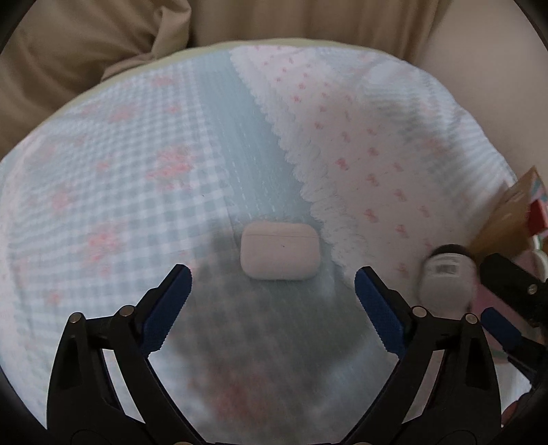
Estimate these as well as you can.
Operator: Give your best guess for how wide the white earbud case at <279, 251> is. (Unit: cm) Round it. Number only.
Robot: 6
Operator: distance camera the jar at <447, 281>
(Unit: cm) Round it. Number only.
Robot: 12
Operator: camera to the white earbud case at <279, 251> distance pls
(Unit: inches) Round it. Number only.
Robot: 6
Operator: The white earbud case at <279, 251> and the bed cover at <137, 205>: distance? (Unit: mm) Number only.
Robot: 133
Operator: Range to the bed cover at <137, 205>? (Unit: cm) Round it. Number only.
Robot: 16
